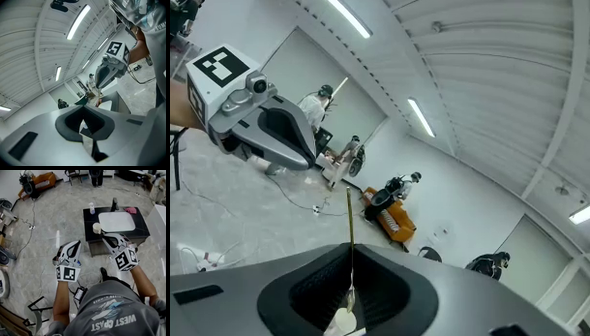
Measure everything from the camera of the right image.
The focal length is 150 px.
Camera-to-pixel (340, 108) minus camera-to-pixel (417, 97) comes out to 0.59 m.
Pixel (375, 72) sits 3.03 m from the camera.
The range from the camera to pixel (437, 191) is 3.59 m.
